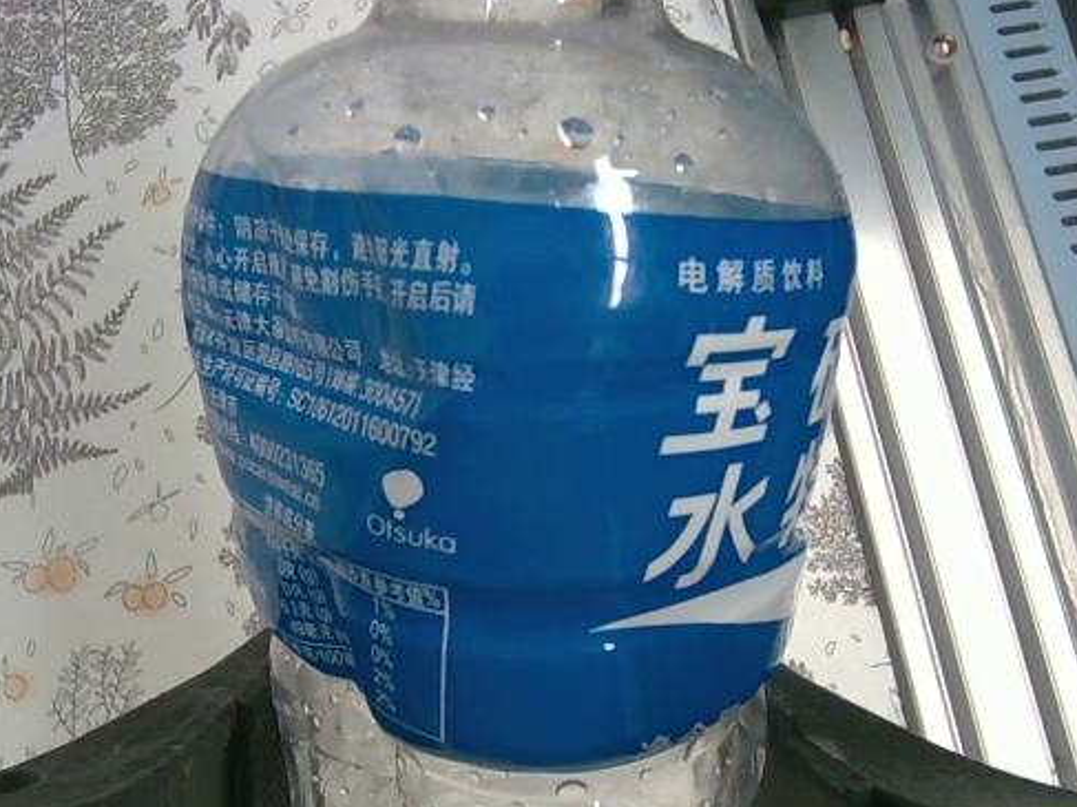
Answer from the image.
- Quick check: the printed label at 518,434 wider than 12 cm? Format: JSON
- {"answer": false}
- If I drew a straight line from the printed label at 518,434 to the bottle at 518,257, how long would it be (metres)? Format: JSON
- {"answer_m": 0.012}
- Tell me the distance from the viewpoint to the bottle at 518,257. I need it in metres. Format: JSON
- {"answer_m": 0.056}
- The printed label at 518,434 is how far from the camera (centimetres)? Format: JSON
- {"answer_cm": 6.0}
